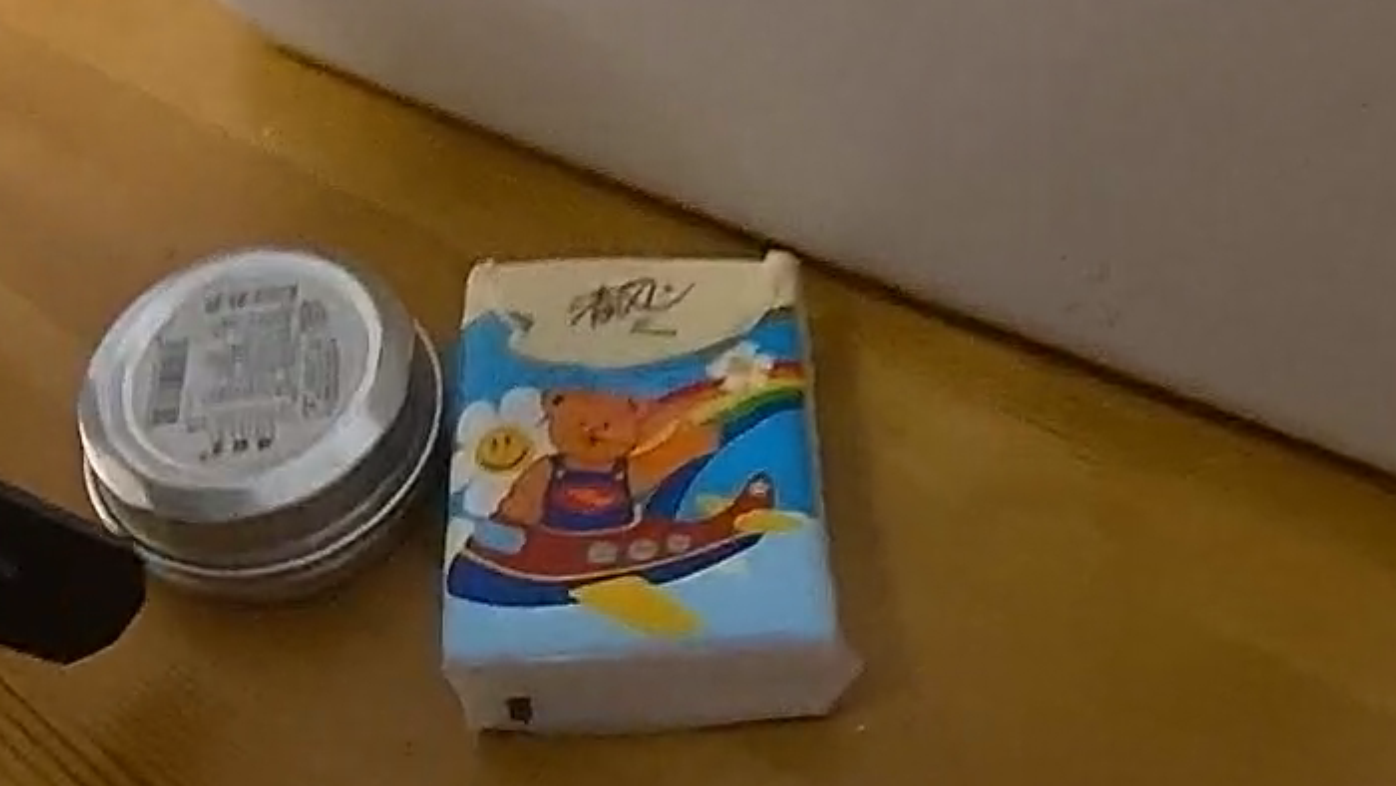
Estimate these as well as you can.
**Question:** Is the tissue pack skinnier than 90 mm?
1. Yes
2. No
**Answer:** 1

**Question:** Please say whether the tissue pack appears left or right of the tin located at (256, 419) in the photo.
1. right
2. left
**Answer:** 1

